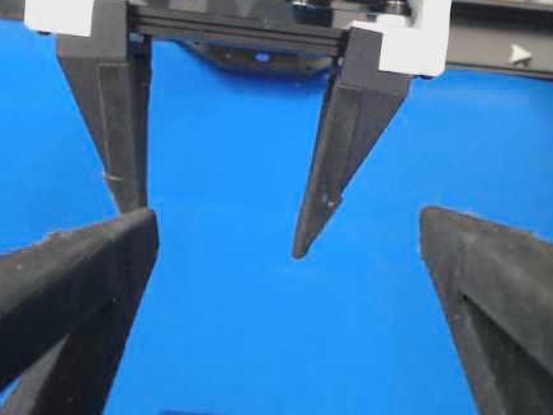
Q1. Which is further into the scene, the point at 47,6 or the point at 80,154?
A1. The point at 80,154.

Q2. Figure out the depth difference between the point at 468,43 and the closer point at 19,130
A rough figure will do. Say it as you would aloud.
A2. Twenty centimetres.

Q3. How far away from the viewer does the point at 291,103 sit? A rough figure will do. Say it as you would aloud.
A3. Seventy-three centimetres.

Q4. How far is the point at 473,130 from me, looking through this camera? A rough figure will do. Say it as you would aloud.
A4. Seventy-three centimetres.

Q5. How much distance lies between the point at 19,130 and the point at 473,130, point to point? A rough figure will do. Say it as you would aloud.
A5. Thirty-nine centimetres.

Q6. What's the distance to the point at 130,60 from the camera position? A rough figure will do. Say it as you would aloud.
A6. Twenty-six centimetres.

